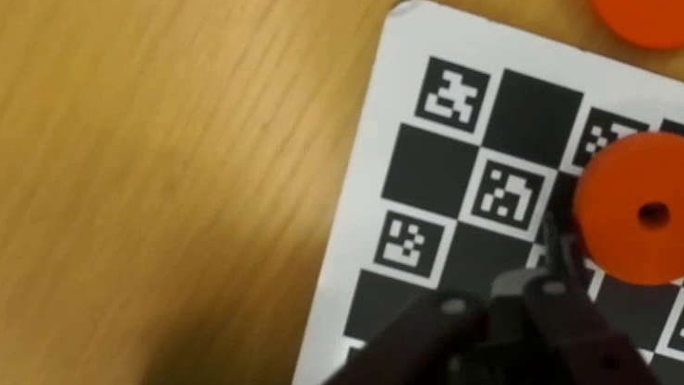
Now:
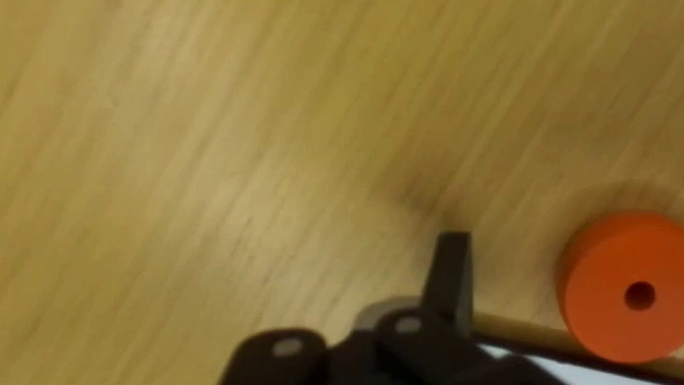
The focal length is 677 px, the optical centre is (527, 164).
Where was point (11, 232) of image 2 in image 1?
out of view
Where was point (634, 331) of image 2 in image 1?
[660, 5]
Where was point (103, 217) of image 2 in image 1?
out of view
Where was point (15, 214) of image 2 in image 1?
out of view
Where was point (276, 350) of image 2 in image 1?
on the gripper
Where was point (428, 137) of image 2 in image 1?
out of view
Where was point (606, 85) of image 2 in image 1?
out of view
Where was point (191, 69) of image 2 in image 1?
out of view
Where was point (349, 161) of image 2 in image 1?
out of view
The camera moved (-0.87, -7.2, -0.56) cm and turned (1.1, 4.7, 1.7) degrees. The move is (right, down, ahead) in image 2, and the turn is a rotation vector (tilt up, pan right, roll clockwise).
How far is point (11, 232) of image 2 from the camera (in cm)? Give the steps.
In image 1: out of view, so can't triangulate
Estimated depth ≈ 15.1 cm
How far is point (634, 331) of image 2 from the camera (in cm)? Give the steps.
In image 1: (660, 5)
Lens distortion: small
Without the rotation = (660, 5) rotated by (-1.1, -4.7, -1.7) degrees = (598, 18)
Disparity in y = 18 - 331 = -313 px
Pixels from centre = 18 - 164 = -146 px
Depth = (focal length * move down - pixels from centre * move ahead) / disparity = (677 * (-7.2) - (-146) * (-0.56)) / (-313) = (-4874.4 - 81.76) / (-313) = -4956.16 / (-313) = 15.8 cm
